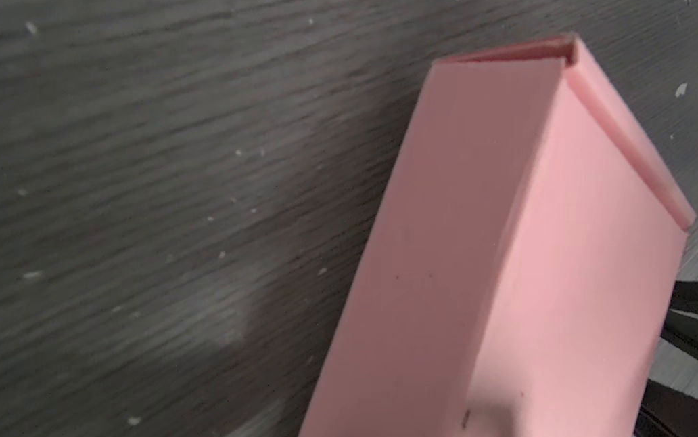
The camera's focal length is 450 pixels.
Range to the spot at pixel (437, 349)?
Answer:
around 89 millimetres
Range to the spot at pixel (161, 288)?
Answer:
around 101 millimetres
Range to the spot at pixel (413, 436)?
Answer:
around 87 millimetres
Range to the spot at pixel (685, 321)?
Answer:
around 169 millimetres
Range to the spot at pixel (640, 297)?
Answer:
around 122 millimetres
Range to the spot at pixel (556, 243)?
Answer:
around 93 millimetres
